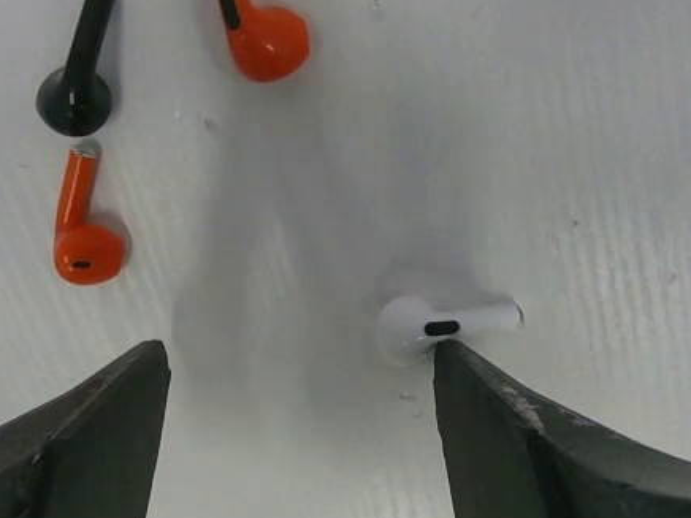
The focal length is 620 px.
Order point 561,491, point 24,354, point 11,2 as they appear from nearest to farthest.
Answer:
point 561,491 → point 11,2 → point 24,354

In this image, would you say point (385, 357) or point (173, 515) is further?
point (173, 515)

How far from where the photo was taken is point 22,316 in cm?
16.0

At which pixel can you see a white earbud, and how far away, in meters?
(438, 323), 0.148 meters

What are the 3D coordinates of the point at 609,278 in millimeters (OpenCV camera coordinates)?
(59, 4, 142)

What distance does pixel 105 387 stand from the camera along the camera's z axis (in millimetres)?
108

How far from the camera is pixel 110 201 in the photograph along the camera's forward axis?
0.147m

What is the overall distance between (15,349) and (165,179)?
6.8 cm

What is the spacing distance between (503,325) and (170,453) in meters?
0.097

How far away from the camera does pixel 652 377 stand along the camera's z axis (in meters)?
0.149

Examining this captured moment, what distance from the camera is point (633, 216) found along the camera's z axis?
13.7 cm

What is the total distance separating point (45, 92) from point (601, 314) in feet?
0.442

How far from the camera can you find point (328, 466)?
166 millimetres

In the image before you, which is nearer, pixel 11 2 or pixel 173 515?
pixel 11 2

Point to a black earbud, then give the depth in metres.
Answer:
(80, 67), 0.128 metres

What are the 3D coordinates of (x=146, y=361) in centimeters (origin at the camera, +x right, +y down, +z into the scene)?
(-4.1, 2.1, 12.6)

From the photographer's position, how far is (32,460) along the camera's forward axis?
77 millimetres

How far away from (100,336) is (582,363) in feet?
0.398

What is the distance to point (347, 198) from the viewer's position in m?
0.141
